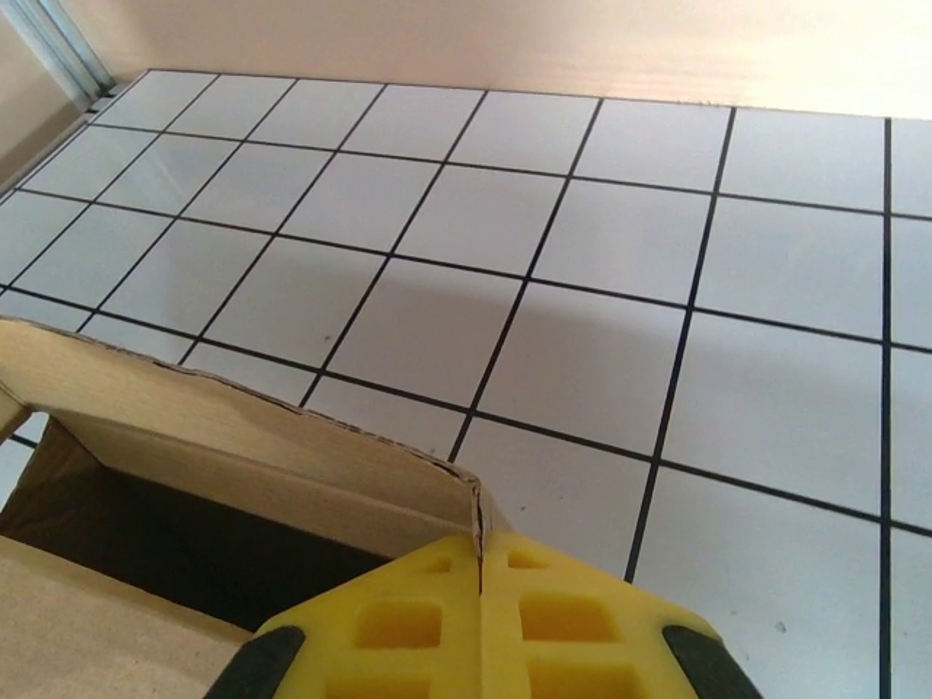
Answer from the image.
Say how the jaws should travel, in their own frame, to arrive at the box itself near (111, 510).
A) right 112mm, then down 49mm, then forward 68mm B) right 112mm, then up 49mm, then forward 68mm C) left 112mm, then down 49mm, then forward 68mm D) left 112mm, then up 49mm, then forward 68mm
C)
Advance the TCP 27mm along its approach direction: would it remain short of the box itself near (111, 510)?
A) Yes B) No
A)
